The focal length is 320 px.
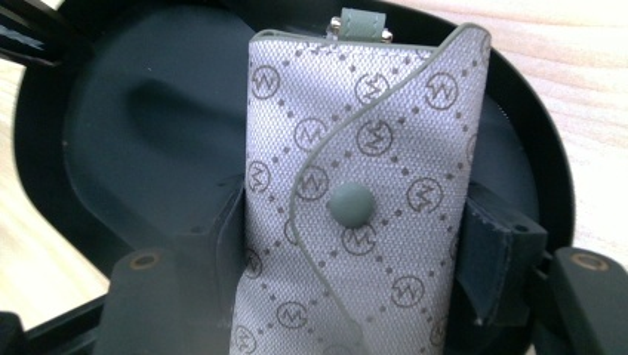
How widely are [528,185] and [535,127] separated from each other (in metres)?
0.023

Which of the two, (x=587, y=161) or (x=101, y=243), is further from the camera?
(x=101, y=243)

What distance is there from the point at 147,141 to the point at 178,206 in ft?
0.157

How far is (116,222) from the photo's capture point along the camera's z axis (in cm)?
19.1

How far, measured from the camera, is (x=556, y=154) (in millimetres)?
92

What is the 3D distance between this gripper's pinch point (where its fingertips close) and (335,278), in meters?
0.038

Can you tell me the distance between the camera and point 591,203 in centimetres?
10.8

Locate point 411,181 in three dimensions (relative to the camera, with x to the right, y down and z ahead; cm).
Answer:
(2.3, 0.1, 7.5)

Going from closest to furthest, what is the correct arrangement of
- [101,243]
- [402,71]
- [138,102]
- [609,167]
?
[402,71], [609,167], [101,243], [138,102]

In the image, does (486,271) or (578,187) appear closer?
(486,271)

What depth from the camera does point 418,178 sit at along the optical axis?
0.075 metres

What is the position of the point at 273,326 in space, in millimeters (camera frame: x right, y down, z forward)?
(-11, 39, 84)

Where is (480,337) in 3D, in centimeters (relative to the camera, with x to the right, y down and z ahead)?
(5.1, 4.9, 9.7)

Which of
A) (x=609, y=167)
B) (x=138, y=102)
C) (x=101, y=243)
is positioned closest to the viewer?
(x=609, y=167)

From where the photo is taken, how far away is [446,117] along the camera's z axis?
7.2cm

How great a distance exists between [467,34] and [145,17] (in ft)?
0.685

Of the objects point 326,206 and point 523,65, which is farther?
point 523,65

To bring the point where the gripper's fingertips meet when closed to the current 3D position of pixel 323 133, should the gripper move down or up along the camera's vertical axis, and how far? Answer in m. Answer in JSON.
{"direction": "up", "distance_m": 0.017}

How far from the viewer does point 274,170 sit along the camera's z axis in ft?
0.257

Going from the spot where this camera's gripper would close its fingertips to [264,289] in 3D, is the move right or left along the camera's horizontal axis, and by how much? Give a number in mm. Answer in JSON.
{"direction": "left", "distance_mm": 22}

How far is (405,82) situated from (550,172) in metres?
0.063

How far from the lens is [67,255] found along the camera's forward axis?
206 mm

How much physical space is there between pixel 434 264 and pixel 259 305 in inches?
1.80

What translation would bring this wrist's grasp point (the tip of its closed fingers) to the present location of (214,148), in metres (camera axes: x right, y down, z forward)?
(-0.062, -0.022, 0.058)

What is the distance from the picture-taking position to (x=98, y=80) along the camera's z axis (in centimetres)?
21.7

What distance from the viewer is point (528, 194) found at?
0.113 m
